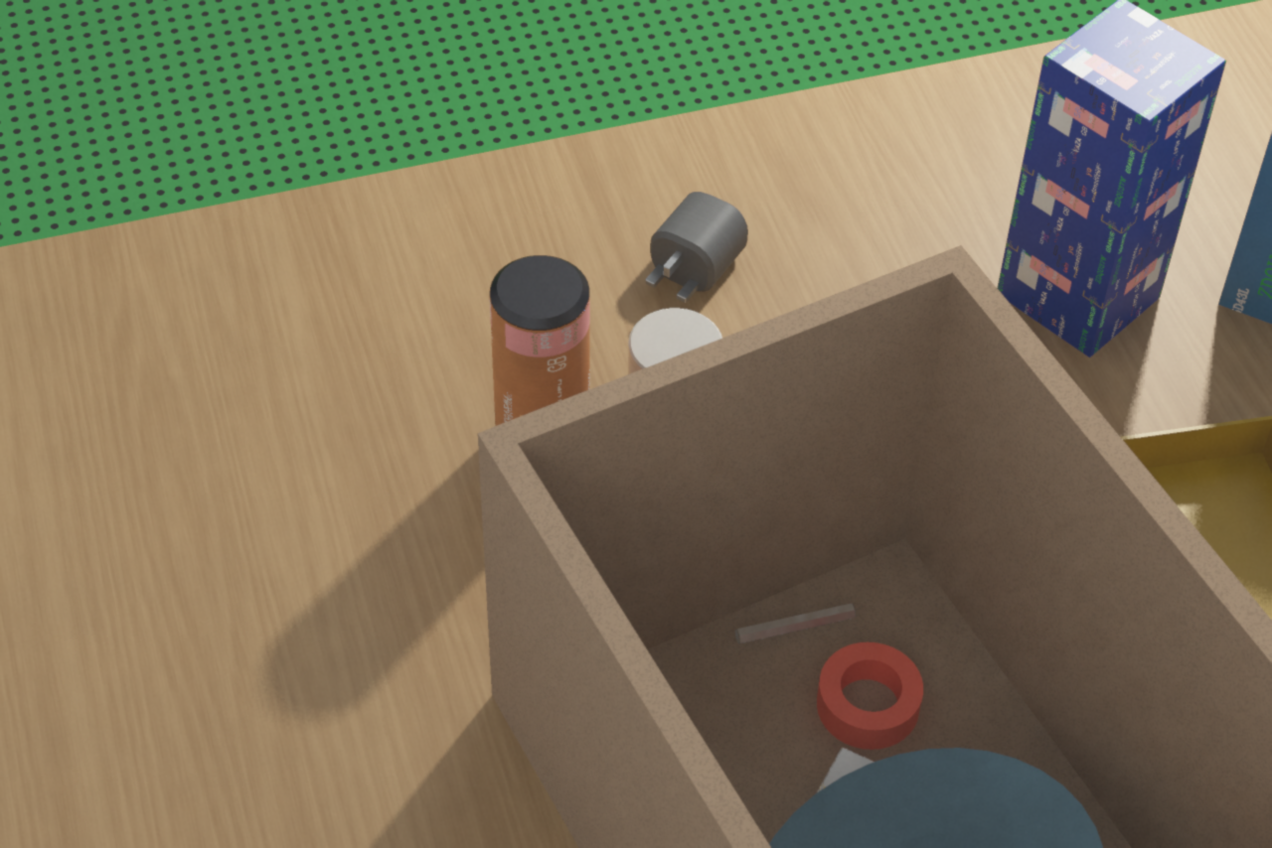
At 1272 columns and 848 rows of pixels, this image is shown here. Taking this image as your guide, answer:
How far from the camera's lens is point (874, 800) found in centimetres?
116.3

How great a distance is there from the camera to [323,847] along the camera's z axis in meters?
1.20

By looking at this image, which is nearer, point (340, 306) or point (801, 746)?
point (801, 746)

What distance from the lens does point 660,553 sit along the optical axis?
3.961 feet

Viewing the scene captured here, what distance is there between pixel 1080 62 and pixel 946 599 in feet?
0.98

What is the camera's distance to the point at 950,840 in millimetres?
1145

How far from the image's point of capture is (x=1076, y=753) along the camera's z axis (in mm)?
1219

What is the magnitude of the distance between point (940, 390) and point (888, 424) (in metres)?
0.03

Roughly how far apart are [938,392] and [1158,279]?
0.27m

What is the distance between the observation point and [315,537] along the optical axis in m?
1.32

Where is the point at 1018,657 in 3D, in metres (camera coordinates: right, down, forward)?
(0.199, 0.122, 1.242)

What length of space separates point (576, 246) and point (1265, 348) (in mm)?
416

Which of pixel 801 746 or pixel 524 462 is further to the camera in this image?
pixel 801 746

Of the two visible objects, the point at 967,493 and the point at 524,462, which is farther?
the point at 967,493

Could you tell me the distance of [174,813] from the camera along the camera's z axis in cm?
120.7

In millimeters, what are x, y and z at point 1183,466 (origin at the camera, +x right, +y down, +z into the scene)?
(310, 24, 1356)

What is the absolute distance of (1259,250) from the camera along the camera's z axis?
1.39 metres
